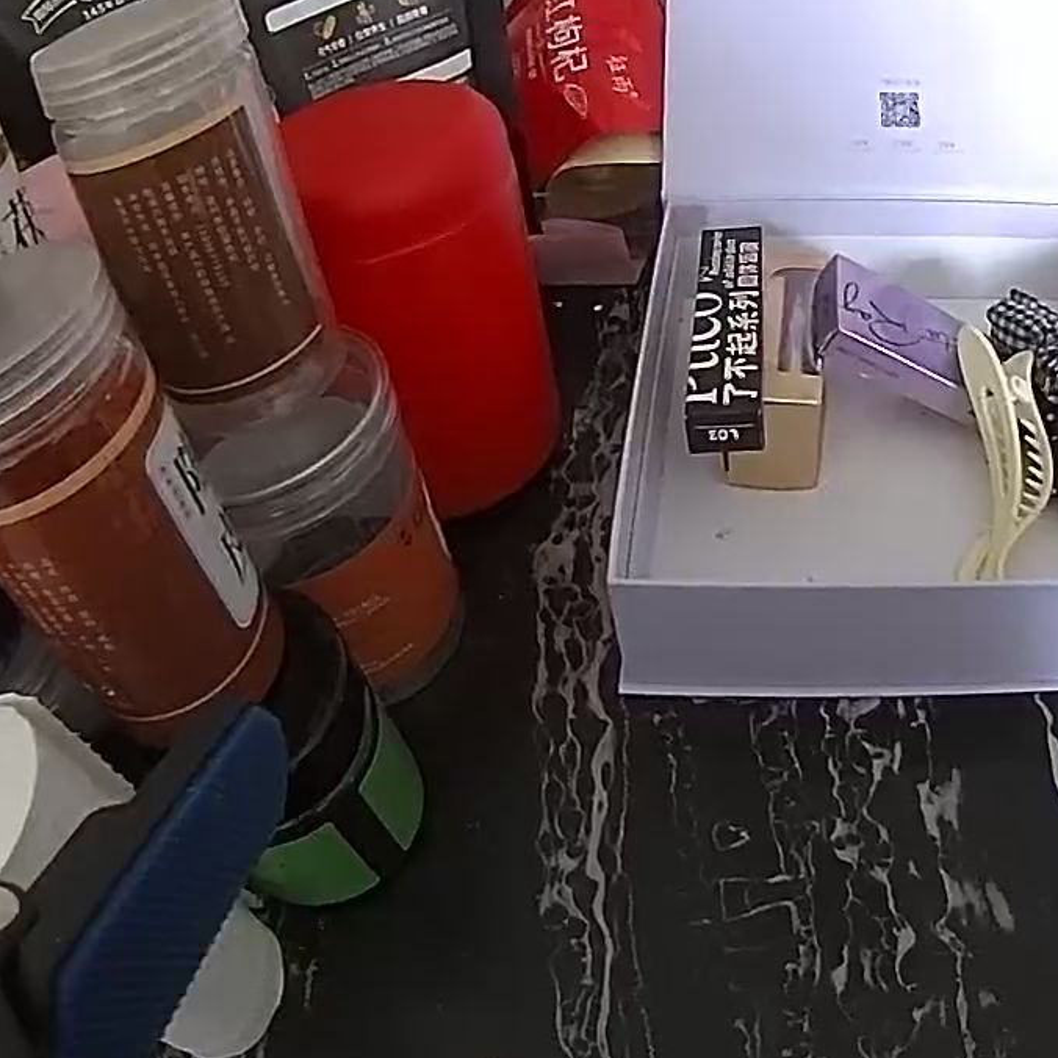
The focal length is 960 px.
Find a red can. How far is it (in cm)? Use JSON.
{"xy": [424, 291], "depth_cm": 30.7}
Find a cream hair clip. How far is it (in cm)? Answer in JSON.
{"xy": [1004, 453], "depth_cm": 34.4}
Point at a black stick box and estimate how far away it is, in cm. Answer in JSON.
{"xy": [719, 343], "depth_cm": 34.1}
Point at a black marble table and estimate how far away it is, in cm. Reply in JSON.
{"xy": [800, 930], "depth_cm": 25.0}
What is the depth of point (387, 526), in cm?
28.0
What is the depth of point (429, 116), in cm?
31.3
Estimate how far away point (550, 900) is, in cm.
26.2
